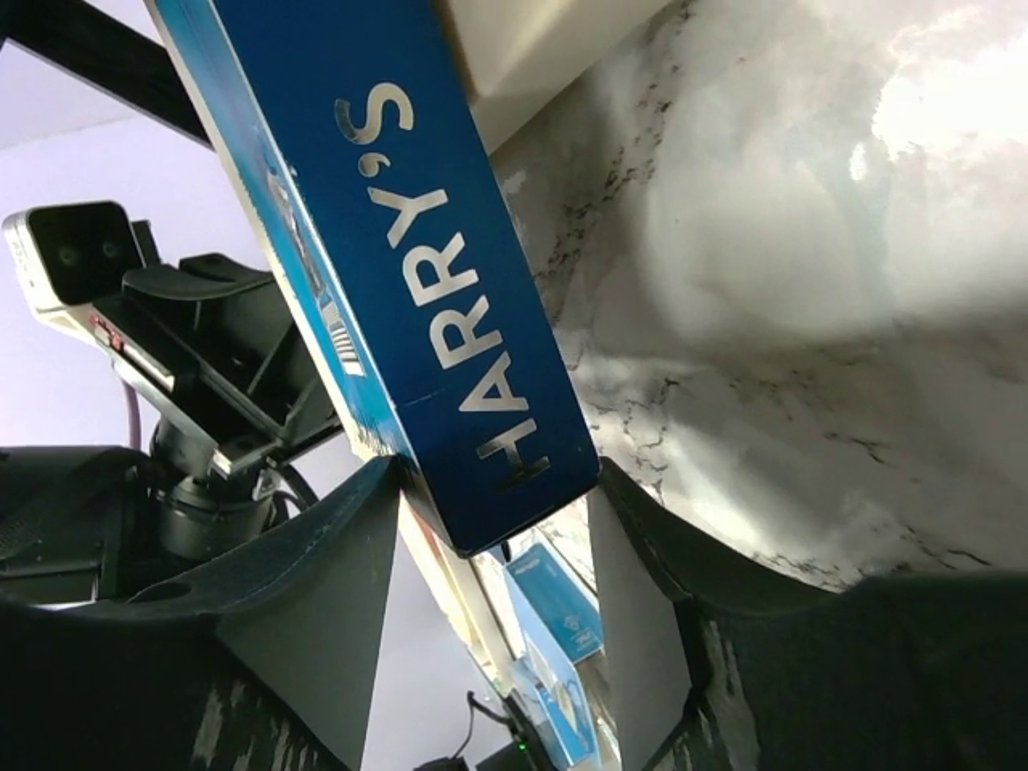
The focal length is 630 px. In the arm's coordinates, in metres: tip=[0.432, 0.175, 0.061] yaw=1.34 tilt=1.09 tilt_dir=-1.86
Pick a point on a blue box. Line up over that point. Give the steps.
Blue box: at (333, 103)
Where the gripper would land: (646, 405)
Offset right in the image ≈ -0.026 m
Offset up in the image ≈ 0.080 m
Image right, in the arm's axes = (cos(yaw), sin(yaw)) = (cos(1.34), sin(1.34)) = (0.229, 0.973)
Image up, in the arm's axes = (-sin(yaw), cos(yaw)) = (-0.973, 0.229)
Move = offset right · image right + offset up · image up = -0.026 · (0.229, 0.973) + 0.080 · (-0.973, 0.229) = (-0.084, -0.007) m
New position = tip + move = (0.432, 0.175) + (-0.084, -0.007) = (0.348, 0.168) m
Length of the move = √((-0.084)² + (-0.007)²) = 0.084 m
Lined up already (within 0.02 m)? 0.084 ≥ 0.02, so no
